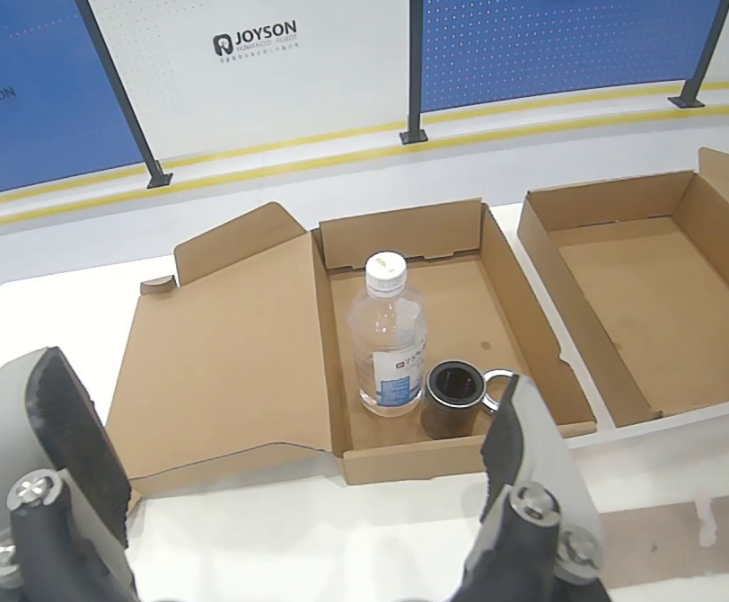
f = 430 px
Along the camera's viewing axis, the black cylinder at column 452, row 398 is 0.4 m out.
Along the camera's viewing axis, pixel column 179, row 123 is 2.4 m out.
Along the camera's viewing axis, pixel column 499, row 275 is 0.5 m out.
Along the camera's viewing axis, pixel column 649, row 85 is 2.6 m out.
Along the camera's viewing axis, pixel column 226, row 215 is 2.2 m out.
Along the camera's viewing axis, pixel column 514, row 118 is 2.6 m out.
